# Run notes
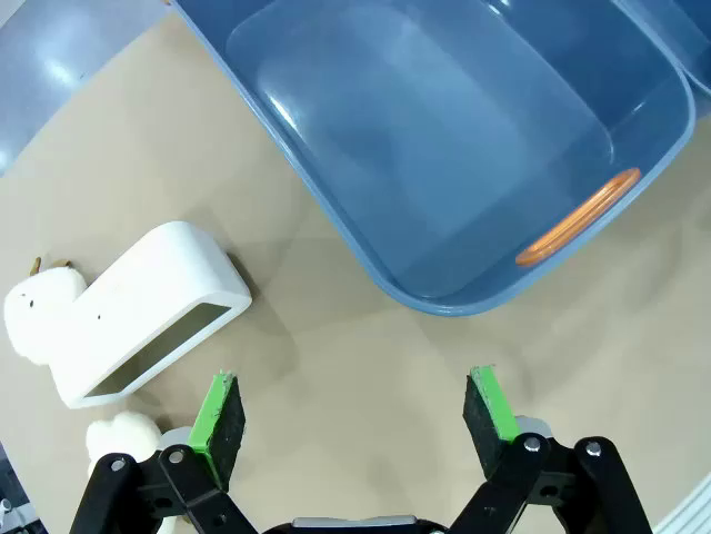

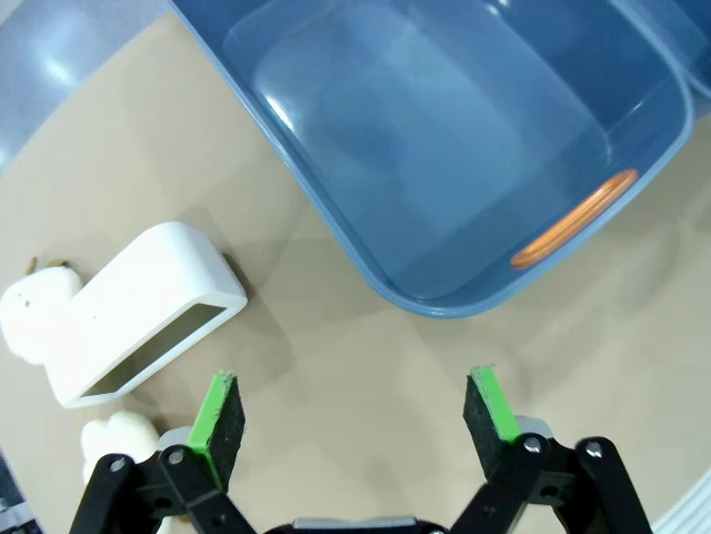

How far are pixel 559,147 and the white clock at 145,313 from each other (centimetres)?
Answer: approx 27.5 cm
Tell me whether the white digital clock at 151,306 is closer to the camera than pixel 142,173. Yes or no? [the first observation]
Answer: yes
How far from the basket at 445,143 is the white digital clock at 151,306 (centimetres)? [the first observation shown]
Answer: Close to 20.2 cm.
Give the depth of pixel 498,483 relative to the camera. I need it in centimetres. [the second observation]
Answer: Somewhere near 8.2 cm.
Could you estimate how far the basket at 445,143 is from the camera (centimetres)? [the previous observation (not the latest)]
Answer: It's 25.1 cm away.
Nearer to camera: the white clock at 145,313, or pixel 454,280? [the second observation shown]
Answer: Pretty sure it's the white clock at 145,313.
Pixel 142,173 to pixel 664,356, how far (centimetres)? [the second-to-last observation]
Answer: Around 41.0 cm, point to point.
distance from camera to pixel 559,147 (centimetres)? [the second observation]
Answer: About 24.3 cm.
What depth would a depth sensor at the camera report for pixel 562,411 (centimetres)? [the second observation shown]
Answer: Estimated at 22.6 cm.
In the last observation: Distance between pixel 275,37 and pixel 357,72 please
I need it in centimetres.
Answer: Roughly 7.4 cm in a straight line.
